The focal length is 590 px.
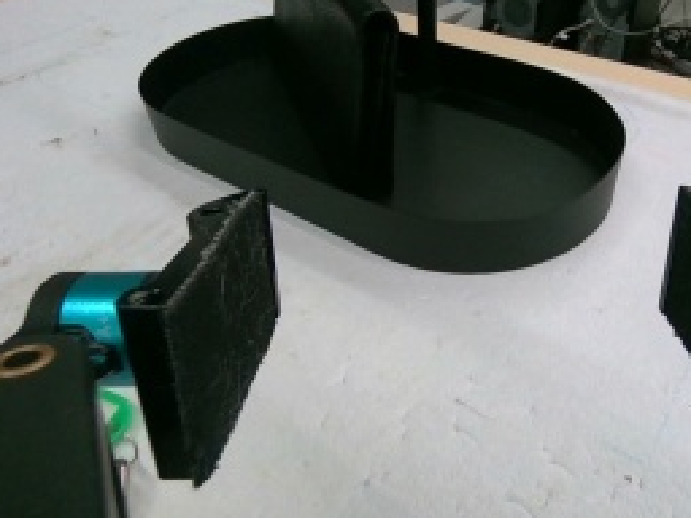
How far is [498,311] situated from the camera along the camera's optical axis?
0.771ft

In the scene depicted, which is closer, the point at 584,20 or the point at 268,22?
the point at 268,22

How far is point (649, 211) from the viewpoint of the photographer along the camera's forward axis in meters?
0.269

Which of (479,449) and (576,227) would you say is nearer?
(479,449)

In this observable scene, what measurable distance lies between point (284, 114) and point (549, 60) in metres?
0.219

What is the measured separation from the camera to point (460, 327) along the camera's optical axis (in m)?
0.231

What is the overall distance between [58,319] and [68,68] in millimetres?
440

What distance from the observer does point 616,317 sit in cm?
22.4

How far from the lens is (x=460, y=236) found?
0.239 m

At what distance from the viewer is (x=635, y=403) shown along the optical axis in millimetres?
195

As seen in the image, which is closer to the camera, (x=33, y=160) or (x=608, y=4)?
(x=33, y=160)

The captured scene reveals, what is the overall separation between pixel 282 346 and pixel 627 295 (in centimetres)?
14.3

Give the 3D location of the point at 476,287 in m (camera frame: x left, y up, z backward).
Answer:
(-0.056, -0.012, -0.246)

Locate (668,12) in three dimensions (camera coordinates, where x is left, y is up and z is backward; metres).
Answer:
(-1.191, 0.917, -2.023)

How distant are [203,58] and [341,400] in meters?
0.295

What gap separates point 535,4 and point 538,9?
17 millimetres

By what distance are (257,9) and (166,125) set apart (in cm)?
24.4

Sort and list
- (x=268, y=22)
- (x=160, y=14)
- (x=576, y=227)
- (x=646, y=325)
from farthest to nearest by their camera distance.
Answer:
(x=160, y=14) → (x=268, y=22) → (x=576, y=227) → (x=646, y=325)

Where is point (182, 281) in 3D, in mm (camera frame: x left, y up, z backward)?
(21, -3, -82)

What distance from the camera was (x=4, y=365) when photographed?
0.073 meters

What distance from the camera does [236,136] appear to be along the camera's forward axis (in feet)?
1.197

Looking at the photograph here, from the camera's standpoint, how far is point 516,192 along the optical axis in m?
0.290

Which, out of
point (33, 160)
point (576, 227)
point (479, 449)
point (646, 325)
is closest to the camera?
point (479, 449)
